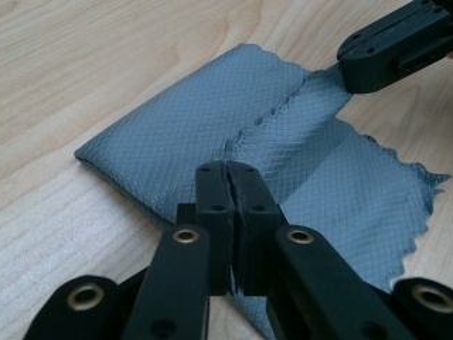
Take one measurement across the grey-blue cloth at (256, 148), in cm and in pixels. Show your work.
Actual size ~ 15.5 cm
Edge pixels: (132, 113), (432, 199)
Apparent size = sqrt((432 - 132)**2 + (199 - 113)**2) = 312 px
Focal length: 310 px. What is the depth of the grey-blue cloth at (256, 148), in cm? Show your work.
Depth = focal length * actual size / apparent size = 310 * 15.5 / 312 = 15.4 cm
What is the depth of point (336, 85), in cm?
13.7
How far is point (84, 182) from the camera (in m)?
0.14
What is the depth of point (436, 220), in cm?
15.1
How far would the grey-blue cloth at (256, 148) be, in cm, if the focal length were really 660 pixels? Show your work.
Depth = focal length * actual size / apparent size = 660 * 15.5 / 312 = 32.8 cm
